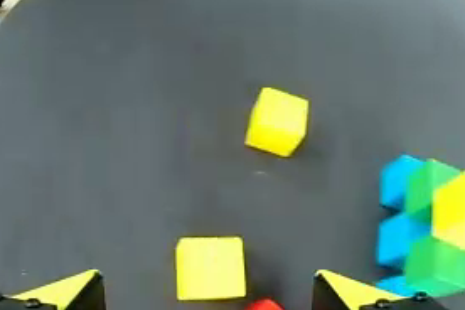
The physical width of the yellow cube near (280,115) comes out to 3.6 cm.
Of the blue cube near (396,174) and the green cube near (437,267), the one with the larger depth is the blue cube.
